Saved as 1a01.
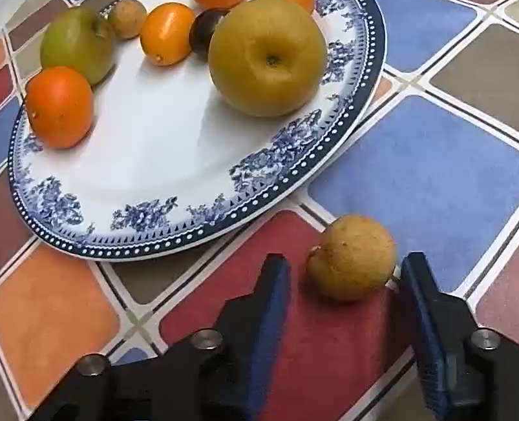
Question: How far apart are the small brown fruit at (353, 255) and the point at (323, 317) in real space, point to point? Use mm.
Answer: 28 mm.

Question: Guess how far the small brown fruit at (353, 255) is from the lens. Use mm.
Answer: 109 mm.

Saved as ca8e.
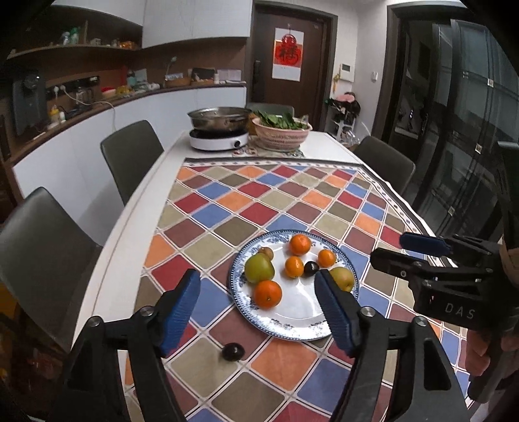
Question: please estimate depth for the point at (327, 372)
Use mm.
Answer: 200 mm.

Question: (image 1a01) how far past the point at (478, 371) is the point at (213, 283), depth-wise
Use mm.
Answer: 73 mm.

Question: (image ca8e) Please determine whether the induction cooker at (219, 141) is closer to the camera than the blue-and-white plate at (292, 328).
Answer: No.

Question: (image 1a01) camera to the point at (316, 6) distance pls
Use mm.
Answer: 191 mm.

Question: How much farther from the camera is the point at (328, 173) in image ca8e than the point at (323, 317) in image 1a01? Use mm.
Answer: 522 mm.

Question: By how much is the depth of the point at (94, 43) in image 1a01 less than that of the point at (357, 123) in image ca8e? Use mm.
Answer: 1628 mm.

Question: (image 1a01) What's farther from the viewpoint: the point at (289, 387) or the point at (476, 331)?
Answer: The point at (289, 387).

